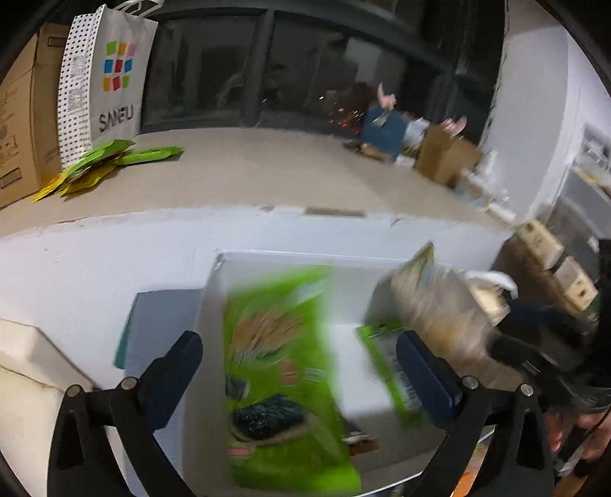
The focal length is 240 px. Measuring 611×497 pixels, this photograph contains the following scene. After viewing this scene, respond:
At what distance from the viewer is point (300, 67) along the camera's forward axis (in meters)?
0.558

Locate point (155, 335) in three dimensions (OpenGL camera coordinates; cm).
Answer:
(-18.8, -9.1, -24.9)

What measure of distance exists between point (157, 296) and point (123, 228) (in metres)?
0.114

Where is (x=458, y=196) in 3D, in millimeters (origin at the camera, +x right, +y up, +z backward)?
(424, 185, -513)

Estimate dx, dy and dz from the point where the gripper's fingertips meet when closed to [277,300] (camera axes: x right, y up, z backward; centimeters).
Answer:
(-2.5, -0.2, -11.0)

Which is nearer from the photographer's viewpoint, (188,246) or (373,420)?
(373,420)

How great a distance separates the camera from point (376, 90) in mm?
647

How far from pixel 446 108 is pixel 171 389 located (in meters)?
1.128

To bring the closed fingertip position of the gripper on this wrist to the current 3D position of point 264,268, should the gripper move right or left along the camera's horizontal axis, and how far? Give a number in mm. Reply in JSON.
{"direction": "left", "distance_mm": 36}

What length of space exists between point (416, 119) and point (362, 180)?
0.338 metres

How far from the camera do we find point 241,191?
29.0 centimetres

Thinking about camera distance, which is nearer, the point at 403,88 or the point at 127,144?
the point at 127,144

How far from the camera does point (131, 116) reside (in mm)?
451

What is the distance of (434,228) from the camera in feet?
1.185

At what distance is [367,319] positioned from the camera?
30.8 centimetres

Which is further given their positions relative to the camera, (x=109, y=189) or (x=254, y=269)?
(x=109, y=189)

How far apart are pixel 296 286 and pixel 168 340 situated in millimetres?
177

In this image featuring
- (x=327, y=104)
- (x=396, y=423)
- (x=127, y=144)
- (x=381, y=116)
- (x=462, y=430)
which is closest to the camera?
(x=462, y=430)

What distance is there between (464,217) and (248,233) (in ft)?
1.423

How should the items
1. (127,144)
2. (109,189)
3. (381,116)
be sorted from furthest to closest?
(381,116) → (127,144) → (109,189)

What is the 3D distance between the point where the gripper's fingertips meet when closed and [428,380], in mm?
77

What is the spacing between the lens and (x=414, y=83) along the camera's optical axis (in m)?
0.641

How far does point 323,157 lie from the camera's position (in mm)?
479

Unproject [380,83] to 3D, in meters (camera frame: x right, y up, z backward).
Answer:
(0.285, 0.657, -0.628)

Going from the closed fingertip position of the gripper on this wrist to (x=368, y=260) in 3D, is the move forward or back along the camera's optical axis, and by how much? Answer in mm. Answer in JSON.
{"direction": "forward", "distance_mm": 117}

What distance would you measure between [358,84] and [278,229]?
71.4 cm

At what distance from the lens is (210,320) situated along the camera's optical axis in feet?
0.590
